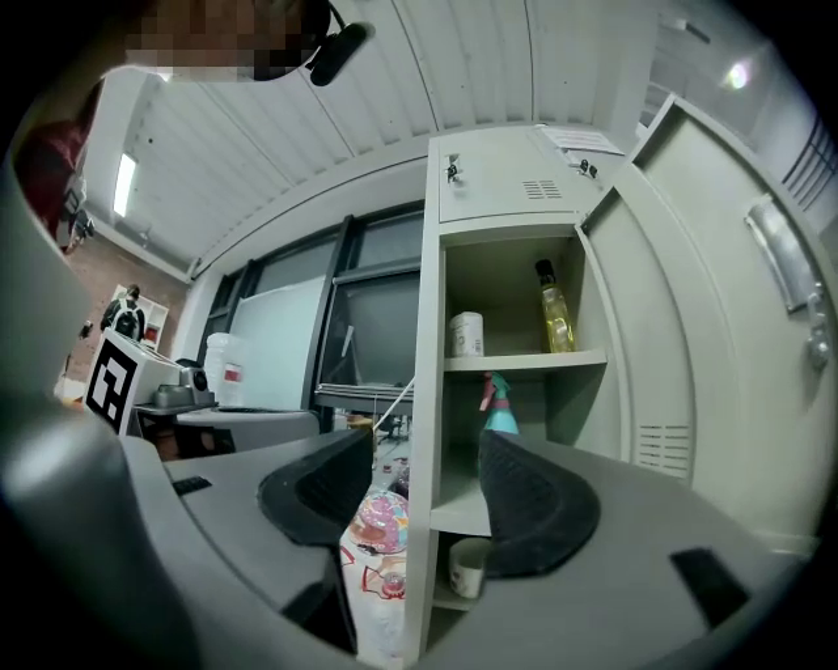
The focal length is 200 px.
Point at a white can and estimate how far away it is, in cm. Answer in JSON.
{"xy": [465, 336], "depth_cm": 32.8}
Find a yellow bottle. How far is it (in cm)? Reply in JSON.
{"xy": [554, 308], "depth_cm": 32.2}
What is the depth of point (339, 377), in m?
1.329
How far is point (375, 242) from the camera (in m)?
1.636
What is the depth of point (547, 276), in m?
0.351
